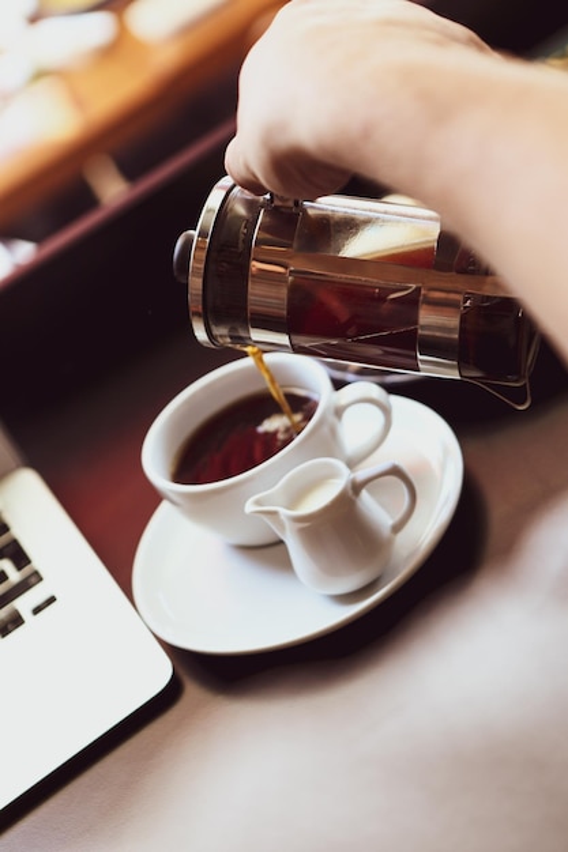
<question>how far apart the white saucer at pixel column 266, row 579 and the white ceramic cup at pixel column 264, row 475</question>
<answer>5.7 cm</answer>
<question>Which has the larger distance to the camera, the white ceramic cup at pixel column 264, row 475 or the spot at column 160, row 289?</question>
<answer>The spot at column 160, row 289</answer>
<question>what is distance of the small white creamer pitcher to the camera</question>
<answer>69.4 cm</answer>
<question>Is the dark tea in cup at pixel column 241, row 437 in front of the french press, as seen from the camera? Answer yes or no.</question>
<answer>No</answer>
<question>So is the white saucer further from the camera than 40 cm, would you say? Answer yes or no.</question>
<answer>Yes</answer>
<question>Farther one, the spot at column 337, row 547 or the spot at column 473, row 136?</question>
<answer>The spot at column 337, row 547</answer>
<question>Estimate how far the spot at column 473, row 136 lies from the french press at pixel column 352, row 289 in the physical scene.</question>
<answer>12.3 cm</answer>
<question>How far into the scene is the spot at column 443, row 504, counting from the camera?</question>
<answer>73.2 cm</answer>
